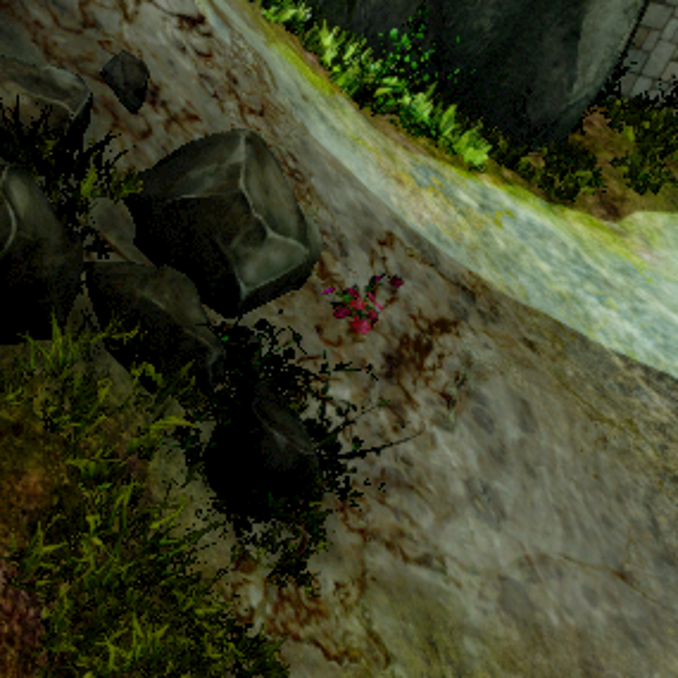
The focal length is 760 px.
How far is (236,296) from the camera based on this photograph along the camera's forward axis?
442 cm

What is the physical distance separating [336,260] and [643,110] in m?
9.09

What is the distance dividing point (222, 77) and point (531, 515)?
3935mm

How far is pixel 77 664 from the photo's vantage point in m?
2.59

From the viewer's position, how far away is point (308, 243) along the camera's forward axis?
4.88 meters

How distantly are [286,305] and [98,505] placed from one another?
7.46ft

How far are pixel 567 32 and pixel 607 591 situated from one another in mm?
8484

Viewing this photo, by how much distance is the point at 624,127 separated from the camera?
12.7 metres

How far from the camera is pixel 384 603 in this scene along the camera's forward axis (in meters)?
4.09

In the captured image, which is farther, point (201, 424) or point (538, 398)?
point (538, 398)

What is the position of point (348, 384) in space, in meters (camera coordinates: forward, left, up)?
(5.01, -0.02, -0.30)

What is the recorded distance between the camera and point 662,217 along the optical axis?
11.9 meters

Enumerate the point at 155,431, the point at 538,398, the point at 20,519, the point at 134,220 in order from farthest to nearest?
the point at 538,398
the point at 134,220
the point at 155,431
the point at 20,519

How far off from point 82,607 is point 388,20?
896 centimetres

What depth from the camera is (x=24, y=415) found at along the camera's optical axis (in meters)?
3.30

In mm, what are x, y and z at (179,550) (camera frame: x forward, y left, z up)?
(3246, 717, -941)

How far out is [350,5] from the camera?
9.56 meters

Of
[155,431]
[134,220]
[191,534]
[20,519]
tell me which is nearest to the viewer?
[20,519]

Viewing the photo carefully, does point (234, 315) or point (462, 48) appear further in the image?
point (462, 48)

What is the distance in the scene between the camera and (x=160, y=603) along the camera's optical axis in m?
3.23

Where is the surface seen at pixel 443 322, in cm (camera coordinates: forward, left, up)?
(634, -75, 11)

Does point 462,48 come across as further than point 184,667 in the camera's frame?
Yes

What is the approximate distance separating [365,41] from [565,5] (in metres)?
3.57
